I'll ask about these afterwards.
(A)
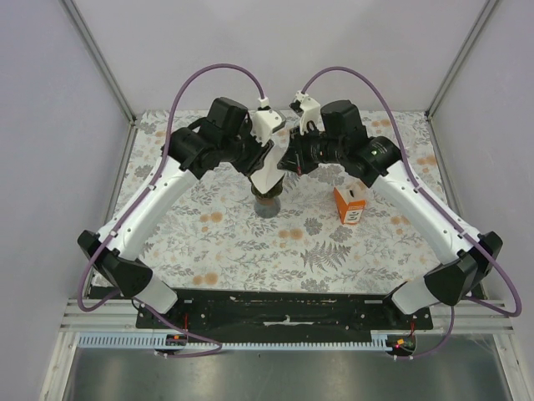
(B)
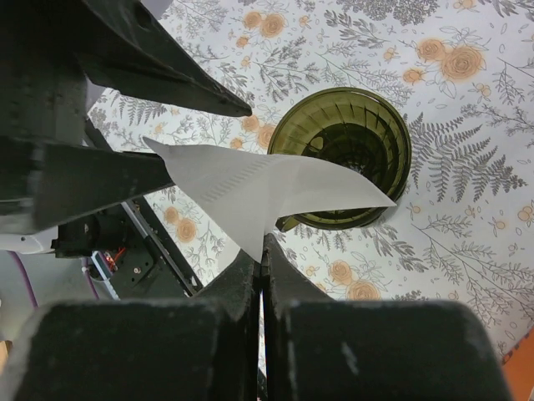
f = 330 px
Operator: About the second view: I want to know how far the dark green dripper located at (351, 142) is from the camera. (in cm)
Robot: Roughly 28.6 cm from the viewpoint.
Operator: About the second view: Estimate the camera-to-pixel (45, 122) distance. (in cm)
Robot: I'd say 10.3 cm.
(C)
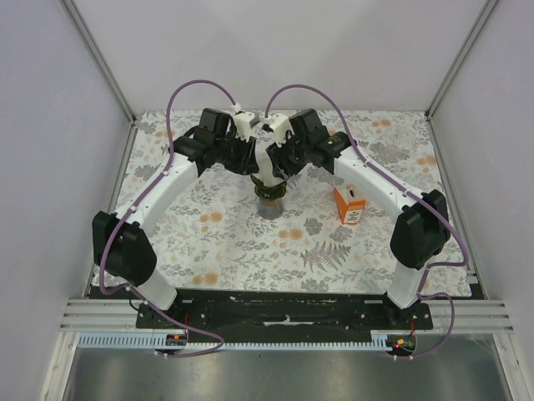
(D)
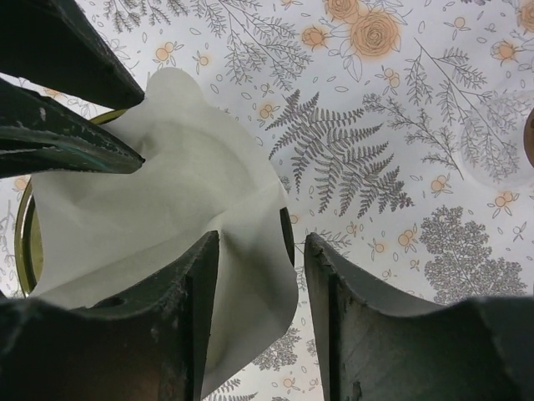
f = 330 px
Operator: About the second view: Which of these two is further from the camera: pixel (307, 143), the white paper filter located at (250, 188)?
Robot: Pixel (307, 143) is the farther one.
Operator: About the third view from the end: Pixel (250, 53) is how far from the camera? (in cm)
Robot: Its depth is about 52.6 cm.
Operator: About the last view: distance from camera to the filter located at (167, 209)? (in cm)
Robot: It's roughly 14.6 cm from the lens.
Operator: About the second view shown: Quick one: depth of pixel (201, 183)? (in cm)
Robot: Somewhere near 12.0 cm.
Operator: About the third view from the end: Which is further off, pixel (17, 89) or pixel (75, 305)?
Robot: That would be pixel (17, 89).
